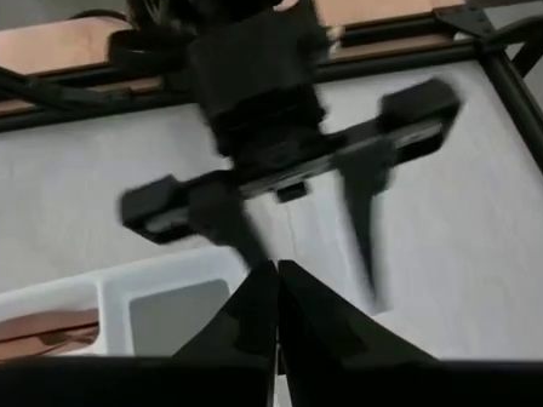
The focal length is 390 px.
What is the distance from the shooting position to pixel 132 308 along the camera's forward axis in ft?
1.16

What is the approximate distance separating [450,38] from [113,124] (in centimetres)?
42.7

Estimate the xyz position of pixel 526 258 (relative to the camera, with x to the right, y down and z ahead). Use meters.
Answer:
(0.239, 0.052, 0.388)

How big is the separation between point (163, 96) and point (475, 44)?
382 millimetres

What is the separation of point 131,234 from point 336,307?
1.151 feet

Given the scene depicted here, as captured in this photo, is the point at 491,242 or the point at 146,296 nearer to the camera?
the point at 146,296

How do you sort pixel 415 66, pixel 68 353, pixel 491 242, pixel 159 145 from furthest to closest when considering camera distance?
pixel 415 66 > pixel 159 145 > pixel 491 242 > pixel 68 353

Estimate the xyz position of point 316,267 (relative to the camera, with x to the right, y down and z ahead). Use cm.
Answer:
(4.2, 6.1, 38.1)

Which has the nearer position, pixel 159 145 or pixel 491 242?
pixel 491 242

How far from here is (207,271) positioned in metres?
0.36

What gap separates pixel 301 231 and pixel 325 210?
0.04 meters

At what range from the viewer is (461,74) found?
1.610ft

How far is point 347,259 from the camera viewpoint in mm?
384

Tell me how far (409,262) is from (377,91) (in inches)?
8.31

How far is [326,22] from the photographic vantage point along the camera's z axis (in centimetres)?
51.3

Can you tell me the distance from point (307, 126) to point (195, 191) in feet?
0.21

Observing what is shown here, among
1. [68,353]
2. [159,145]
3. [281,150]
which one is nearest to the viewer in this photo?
[281,150]

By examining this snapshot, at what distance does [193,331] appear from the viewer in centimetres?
34.7

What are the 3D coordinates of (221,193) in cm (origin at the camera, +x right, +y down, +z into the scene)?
(-2.5, -0.5, 19.2)

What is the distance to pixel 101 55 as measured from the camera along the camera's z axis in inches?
19.51

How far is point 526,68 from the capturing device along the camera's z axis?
49.5 centimetres

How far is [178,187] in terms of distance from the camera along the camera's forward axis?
200mm

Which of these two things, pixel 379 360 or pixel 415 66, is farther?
pixel 415 66
